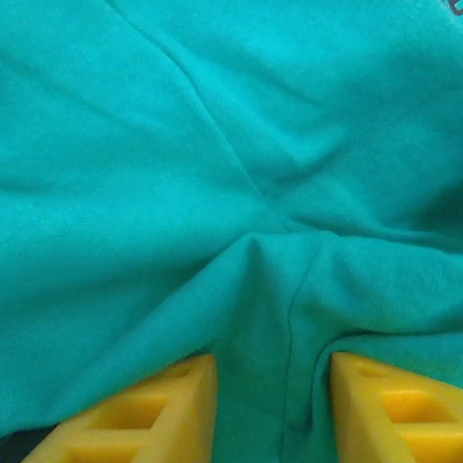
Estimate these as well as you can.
Across and up/down, how far is the t-shirt seen at (268,185) from where the TCP is pointing? Report lengths in centimetres.
Answer: Left: 0cm, up: 4cm.
